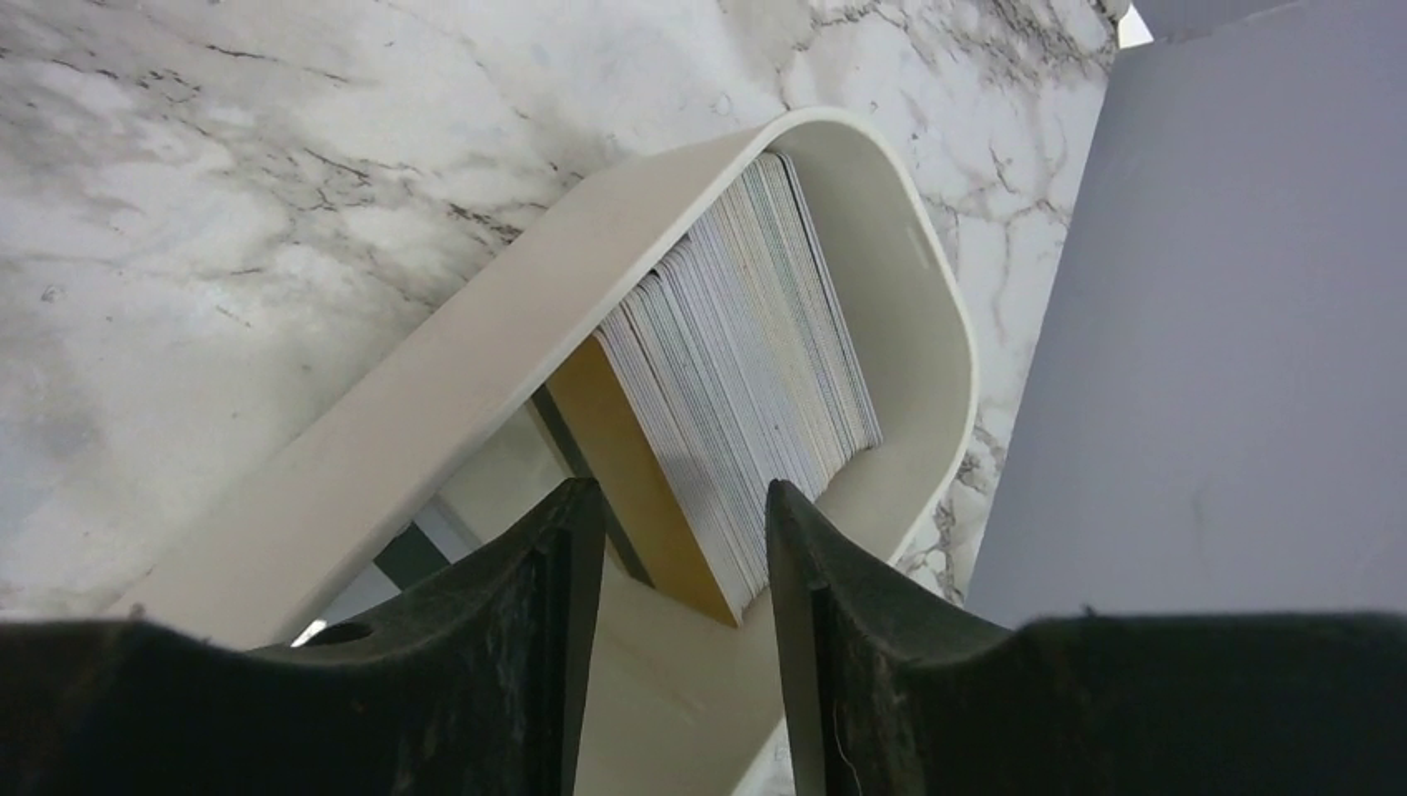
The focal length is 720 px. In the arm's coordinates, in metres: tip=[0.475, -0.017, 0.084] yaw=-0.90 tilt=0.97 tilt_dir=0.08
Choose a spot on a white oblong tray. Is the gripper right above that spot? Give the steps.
White oblong tray: at (686, 687)
Spot straight below the gripper: (591, 465)
Error right in the picture ≈ 0.012 m
Error up in the picture ≈ -0.053 m
Picture right, in the arm's axes = (cos(yaw), sin(yaw)) = (cos(-0.90), sin(-0.90)) = (0.622, -0.783)
Picture up, in the arm's axes = (-sin(yaw), cos(yaw)) = (0.783, 0.622)
Move = error right × picture right + error up × picture up = 0.012 × (0.622, -0.783) + (-0.053) × (0.783, 0.622) = (-0.034, -0.042) m
New position = tip + move = (0.475, -0.017) + (-0.034, -0.042) = (0.441, -0.059) m
Length of the move = √((-0.034)² + (-0.042)²) = 0.054 m
Lined up (within 0.02 m)? 0.054 ≥ 0.02, so no
